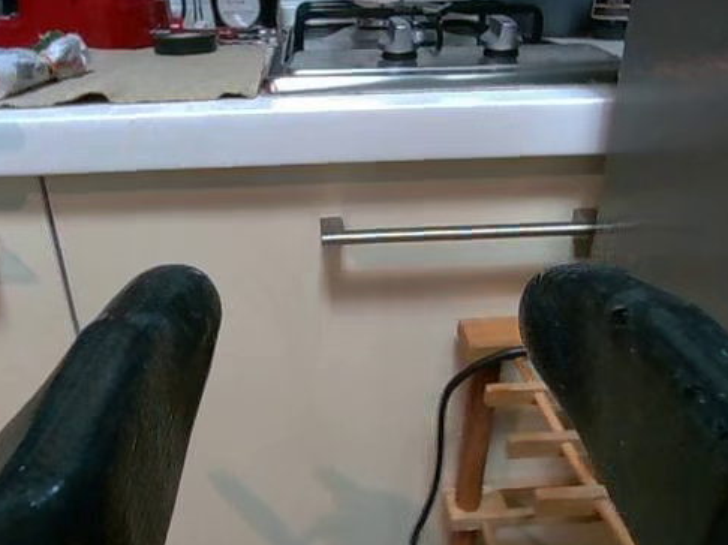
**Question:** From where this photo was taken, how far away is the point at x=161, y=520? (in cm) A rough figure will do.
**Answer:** 8 centimetres

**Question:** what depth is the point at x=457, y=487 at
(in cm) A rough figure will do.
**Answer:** 53 centimetres

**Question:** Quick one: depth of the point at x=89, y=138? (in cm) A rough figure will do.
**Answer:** 38 centimetres

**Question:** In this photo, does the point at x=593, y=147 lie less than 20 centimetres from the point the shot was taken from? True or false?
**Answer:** False

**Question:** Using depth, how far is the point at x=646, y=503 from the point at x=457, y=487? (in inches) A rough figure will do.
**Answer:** 19 inches

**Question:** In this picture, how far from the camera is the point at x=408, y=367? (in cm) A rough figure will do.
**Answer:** 49 centimetres

